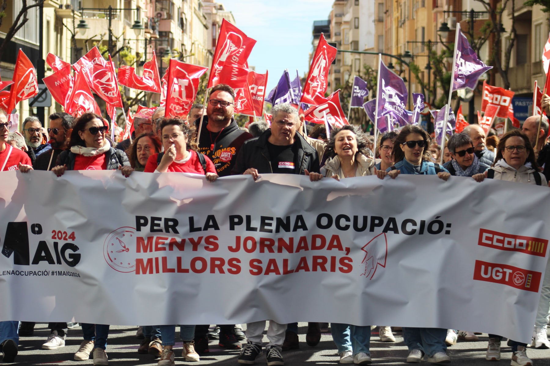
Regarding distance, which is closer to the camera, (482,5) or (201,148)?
(201,148)

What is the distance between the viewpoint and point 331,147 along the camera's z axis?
7363 mm

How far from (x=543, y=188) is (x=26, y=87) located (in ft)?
29.2

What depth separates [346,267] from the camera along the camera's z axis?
6.52 m

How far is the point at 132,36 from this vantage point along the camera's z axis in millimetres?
52469

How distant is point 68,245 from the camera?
21.7 ft

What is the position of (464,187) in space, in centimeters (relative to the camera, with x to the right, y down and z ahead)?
(148, 4, 655)

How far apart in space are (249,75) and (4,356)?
25.6 feet

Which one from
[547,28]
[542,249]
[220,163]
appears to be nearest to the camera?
[542,249]

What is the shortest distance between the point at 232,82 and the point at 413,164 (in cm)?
282

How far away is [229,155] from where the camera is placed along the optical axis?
305 inches

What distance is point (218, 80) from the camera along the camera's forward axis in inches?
351

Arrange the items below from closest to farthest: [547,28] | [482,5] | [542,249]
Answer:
[542,249], [547,28], [482,5]

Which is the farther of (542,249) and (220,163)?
(220,163)

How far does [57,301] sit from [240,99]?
8039 mm

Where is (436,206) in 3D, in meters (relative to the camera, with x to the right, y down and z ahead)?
(1.26, 0.19, 6.56)

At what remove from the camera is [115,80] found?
12.6m

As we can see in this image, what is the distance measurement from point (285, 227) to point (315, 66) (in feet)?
18.1

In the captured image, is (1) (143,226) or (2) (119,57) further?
(2) (119,57)

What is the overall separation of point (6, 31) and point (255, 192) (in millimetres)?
27562

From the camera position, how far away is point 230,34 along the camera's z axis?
896 cm

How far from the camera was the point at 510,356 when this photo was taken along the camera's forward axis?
22.9ft

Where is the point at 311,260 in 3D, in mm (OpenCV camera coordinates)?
(285, 603, 6566)
